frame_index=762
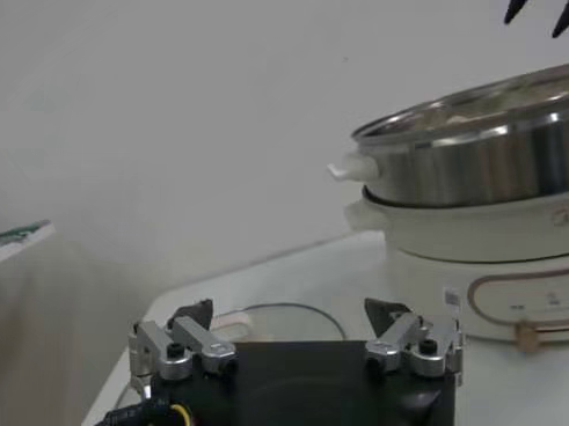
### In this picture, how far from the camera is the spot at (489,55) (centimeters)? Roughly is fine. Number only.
70

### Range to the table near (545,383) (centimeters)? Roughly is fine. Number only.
32

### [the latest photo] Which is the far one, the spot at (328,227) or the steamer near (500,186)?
spot at (328,227)

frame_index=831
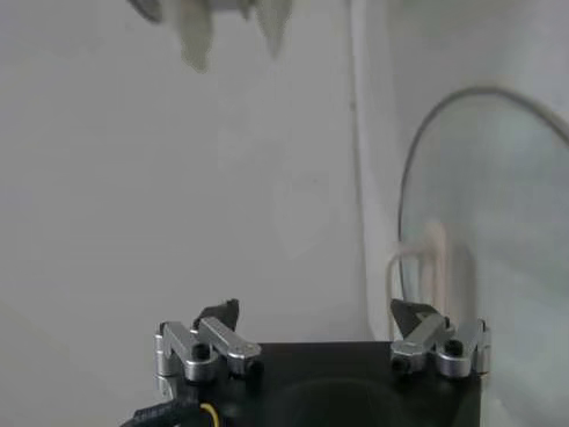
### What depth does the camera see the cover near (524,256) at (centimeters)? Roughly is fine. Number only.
21

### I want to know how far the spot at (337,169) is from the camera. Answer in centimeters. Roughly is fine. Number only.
59

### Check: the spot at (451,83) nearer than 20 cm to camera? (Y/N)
N

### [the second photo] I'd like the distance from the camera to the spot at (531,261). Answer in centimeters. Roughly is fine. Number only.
21

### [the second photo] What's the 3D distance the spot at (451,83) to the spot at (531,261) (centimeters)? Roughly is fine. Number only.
14

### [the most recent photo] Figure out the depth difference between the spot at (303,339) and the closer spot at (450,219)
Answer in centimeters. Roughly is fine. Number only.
34

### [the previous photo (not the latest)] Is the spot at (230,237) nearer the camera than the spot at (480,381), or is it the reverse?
spot at (480,381)

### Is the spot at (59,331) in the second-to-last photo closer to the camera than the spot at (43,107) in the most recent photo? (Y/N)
N

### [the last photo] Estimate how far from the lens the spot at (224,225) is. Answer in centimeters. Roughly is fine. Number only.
60

